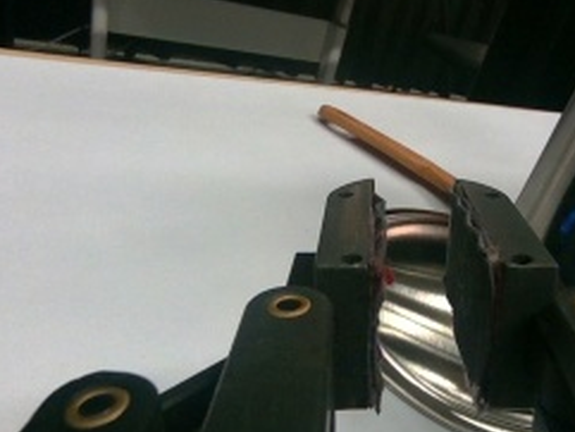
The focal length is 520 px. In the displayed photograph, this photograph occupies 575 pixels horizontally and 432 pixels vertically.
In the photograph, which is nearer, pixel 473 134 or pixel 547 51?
pixel 473 134

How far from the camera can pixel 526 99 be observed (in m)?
1.434

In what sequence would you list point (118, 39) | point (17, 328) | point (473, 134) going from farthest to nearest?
point (118, 39), point (473, 134), point (17, 328)

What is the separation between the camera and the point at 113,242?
0.207 meters

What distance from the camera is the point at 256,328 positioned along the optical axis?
0.229 ft

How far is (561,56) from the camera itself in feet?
4.354

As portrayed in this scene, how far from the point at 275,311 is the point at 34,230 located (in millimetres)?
160

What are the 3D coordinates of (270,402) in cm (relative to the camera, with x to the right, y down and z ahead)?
(-0.2, 2.0, 5.6)

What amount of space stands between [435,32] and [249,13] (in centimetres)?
65.3

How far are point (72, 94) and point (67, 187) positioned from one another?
9.5 centimetres

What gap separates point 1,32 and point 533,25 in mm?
1415

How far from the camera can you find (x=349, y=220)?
9.4 centimetres

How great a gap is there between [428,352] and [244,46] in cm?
162.9

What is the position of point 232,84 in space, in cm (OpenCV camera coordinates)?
(-3.7, -9.3, 37.4)

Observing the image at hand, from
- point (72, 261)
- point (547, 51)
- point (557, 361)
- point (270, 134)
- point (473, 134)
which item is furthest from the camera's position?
point (547, 51)

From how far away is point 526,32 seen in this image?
4.526 feet

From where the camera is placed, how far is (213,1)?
1577mm

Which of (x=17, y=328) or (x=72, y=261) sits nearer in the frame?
(x=17, y=328)

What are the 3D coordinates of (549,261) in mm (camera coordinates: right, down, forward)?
(38, 7, 70)

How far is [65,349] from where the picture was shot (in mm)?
163

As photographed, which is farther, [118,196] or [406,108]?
[406,108]

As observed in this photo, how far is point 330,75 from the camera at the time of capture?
1.779 m

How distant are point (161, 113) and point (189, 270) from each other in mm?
138
